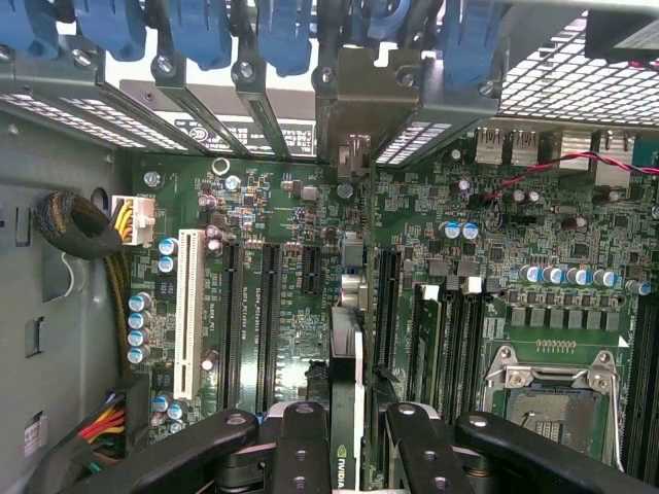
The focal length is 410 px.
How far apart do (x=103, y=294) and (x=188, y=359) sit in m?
0.053

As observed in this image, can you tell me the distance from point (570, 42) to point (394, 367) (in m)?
0.165

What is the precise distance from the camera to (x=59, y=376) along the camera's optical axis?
170 millimetres

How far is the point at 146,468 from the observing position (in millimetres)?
78

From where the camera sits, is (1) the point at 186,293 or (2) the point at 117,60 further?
(1) the point at 186,293

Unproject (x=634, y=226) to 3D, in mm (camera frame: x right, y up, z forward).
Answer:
(166, 13, 217)

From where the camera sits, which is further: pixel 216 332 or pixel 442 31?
pixel 216 332

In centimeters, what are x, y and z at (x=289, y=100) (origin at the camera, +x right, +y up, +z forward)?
(-1.1, 4.2, 11.2)

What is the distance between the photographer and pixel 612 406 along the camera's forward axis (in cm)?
22.3

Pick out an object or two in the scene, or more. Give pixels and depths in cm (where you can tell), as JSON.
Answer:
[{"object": "motherboard", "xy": [536, 238], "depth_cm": 21.6}, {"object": "cpu socket", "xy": [552, 396], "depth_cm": 22.1}, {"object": "gpu", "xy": [345, 392]}]

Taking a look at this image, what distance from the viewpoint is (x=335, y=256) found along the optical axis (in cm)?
21.4

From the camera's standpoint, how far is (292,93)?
0.349 feet

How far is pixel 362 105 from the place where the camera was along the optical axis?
10.7 centimetres

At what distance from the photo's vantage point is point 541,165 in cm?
20.0

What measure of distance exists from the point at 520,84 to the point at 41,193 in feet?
0.587

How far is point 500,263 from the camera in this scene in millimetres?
216

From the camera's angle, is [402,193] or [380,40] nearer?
[380,40]
